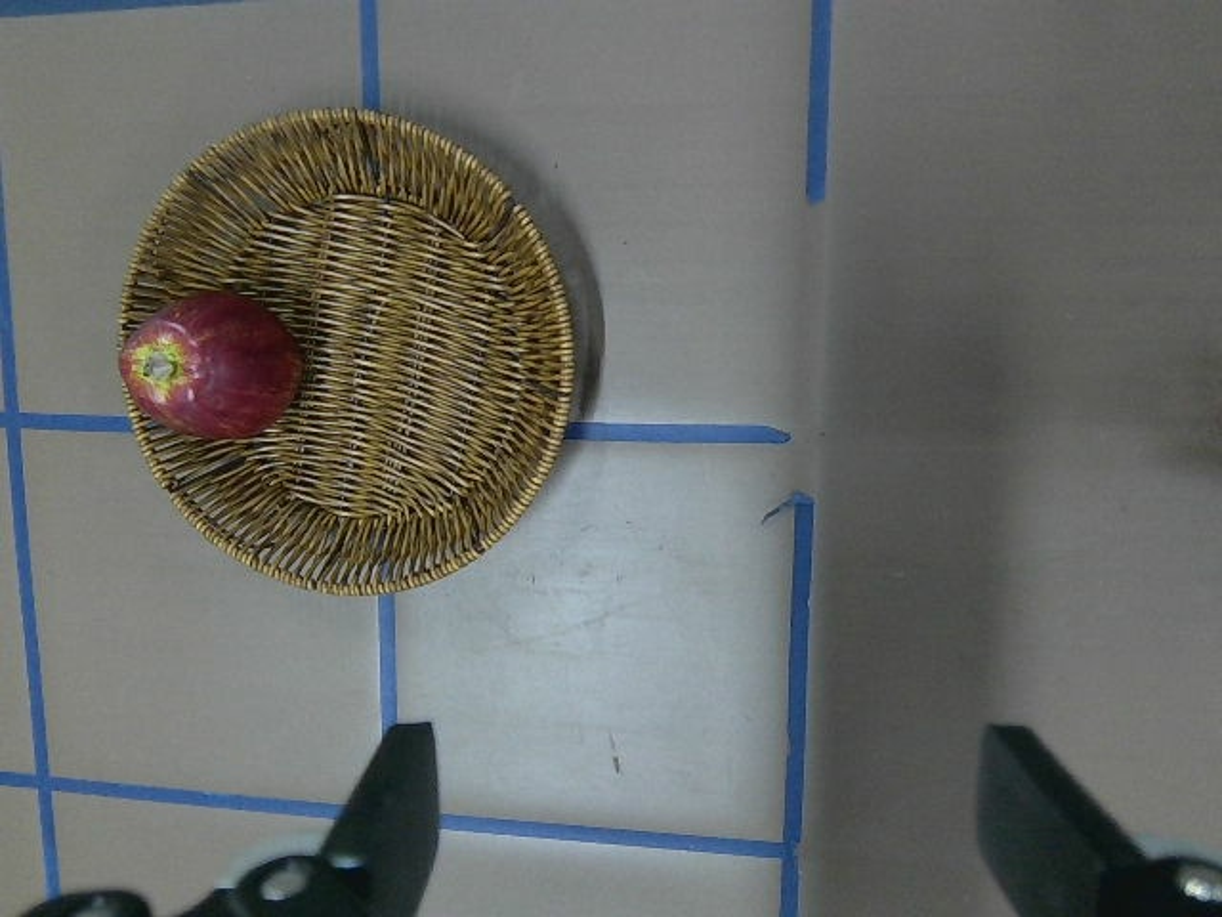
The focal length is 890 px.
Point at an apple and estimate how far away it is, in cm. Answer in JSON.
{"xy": [210, 367], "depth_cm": 43.2}
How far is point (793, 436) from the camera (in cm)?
47.5
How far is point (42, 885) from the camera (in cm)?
58.8
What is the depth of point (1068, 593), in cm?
46.6
